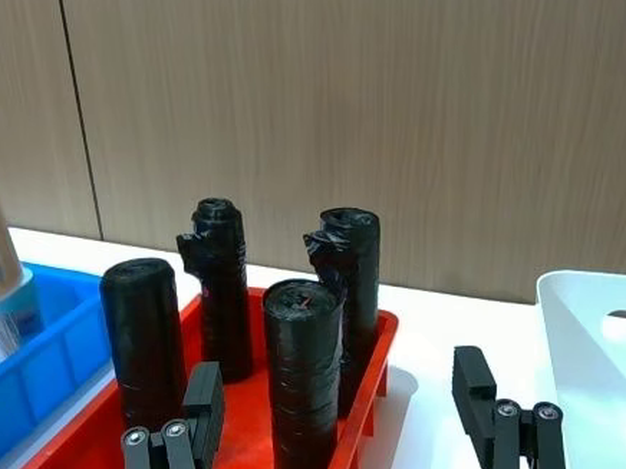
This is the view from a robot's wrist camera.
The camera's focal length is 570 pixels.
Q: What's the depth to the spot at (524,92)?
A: Around 52.6 cm.
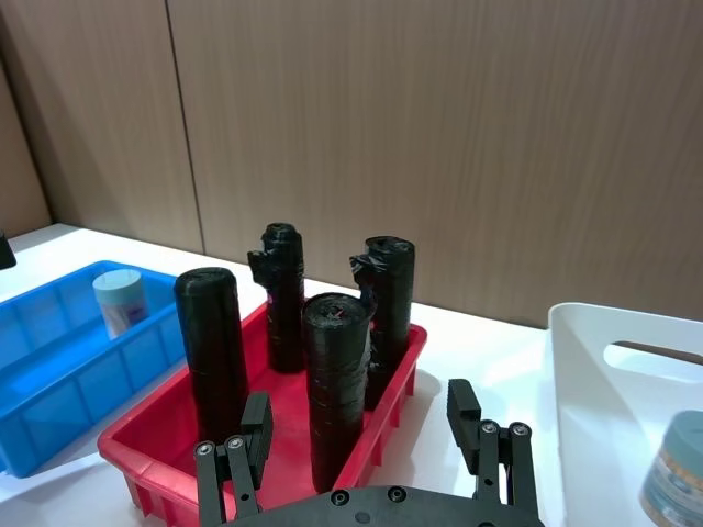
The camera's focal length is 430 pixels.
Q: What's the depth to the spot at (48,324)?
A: Around 50.4 cm.
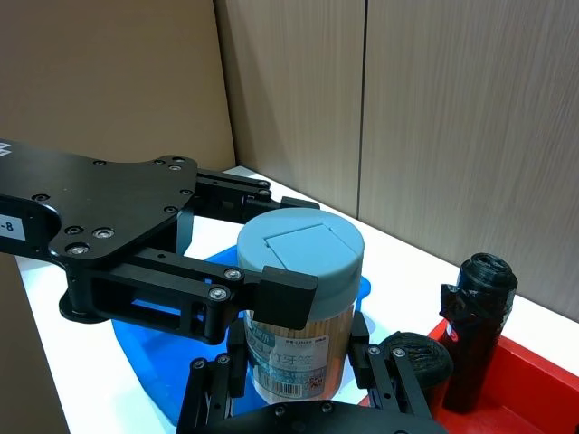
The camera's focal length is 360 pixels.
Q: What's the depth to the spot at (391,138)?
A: Around 54.0 cm.
